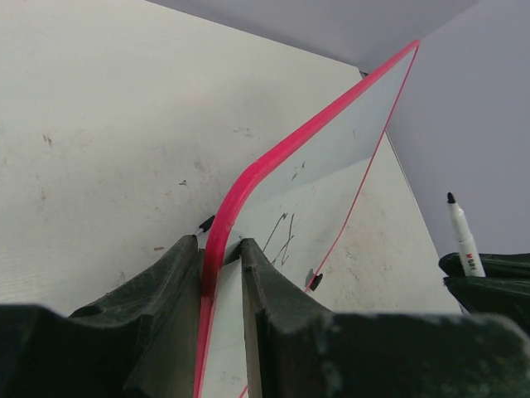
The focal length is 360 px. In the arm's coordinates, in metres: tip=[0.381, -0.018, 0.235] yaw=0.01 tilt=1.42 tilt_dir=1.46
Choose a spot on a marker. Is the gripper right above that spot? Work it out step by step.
Marker: at (469, 254)
Going straight down, the gripper lands at: (219, 244)
Offset right in the image ≈ 0.157 m
Offset up in the image ≈ 0.019 m (measured in the arm's xy plane; from this camera angle, the point appears below the landing spot)
Image right, in the arm's axes = (cos(yaw), sin(yaw)) = (cos(0.01), sin(0.01)) = (1.000, 0.010)
Image up, in the arm's axes = (-sin(yaw), cos(yaw)) = (-0.010, 1.000)
Move = offset right × image right + offset up × image up = 0.157 × (1.000, 0.010) + 0.019 × (-0.010, 1.000) = (0.157, 0.021) m
New position = tip + move = (0.381, -0.018) + (0.157, 0.021) = (0.538, 0.003) m
Distance to move = √(0.157² + 0.021²) = 0.158 m
Lined up (within 0.02 m)? 0.158 ≥ 0.02, so no
